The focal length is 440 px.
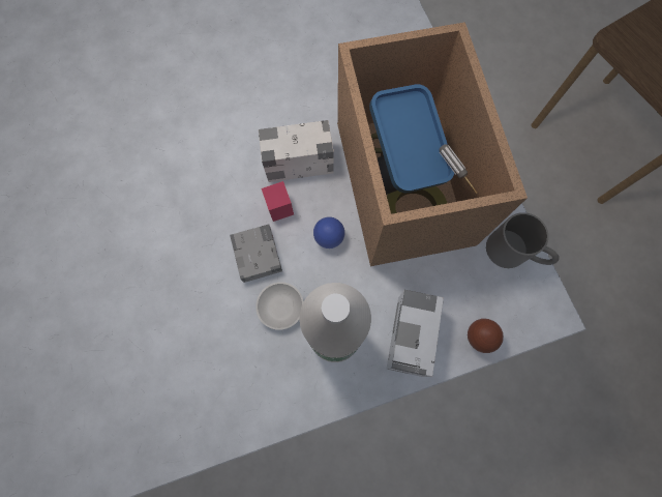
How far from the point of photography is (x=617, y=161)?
5.525ft

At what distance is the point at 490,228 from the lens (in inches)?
27.77

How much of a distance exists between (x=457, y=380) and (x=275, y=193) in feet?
3.315

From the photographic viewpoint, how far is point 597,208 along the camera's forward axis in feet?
5.342

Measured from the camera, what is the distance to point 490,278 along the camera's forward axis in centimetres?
78.6

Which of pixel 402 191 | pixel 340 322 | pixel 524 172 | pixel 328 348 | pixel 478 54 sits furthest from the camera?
pixel 478 54

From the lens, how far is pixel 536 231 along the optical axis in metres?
0.750

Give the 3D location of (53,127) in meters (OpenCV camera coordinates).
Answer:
(-0.558, -0.242, 0.881)

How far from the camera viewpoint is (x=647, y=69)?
1.258m

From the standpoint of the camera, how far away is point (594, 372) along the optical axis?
1461mm

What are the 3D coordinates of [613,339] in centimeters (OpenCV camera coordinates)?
(96.3, 30.8, 149.1)

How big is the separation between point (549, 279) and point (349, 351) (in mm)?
459

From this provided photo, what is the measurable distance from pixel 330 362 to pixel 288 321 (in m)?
0.101

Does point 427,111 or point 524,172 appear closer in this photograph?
point 427,111

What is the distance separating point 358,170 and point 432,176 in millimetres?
119

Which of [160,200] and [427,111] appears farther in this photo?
[160,200]

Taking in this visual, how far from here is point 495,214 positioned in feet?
2.097
